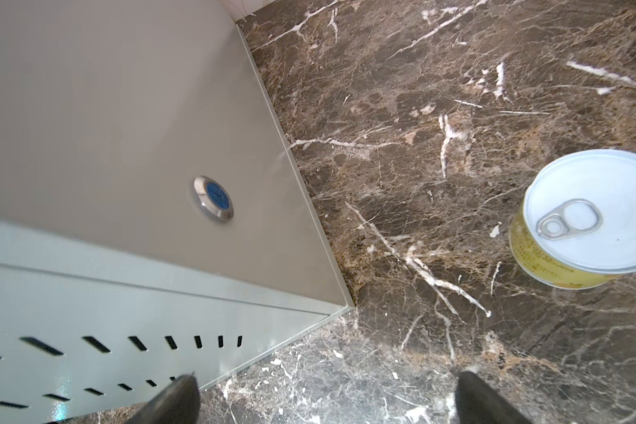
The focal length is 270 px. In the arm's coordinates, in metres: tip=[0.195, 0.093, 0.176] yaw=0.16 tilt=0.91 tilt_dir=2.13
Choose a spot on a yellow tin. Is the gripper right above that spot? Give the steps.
Yellow tin: pixel (602, 222)
Going straight down, the gripper lands at: (408, 358)
Gap right in the picture ≈ 0.132 m
Gap up in the picture ≈ 0.077 m
Picture right, in the arm's axes = (cos(yaw), sin(yaw)) = (cos(0.16), sin(0.16)) = (0.987, 0.159)
Picture up, in the arm's axes = (-sin(yaw), cos(yaw)) = (-0.159, 0.987)
Move = gap right × picture right + gap up × picture up = 0.132 × (0.987, 0.159) + 0.077 × (-0.159, 0.987) = (0.118, 0.097) m
New position = tip + move = (0.195, 0.093) + (0.118, 0.097) = (0.313, 0.190) m
Length of the move = √(0.118² + 0.097²) = 0.153 m
Lined up (within 0.02 m)? 0.153 ≥ 0.02, so no
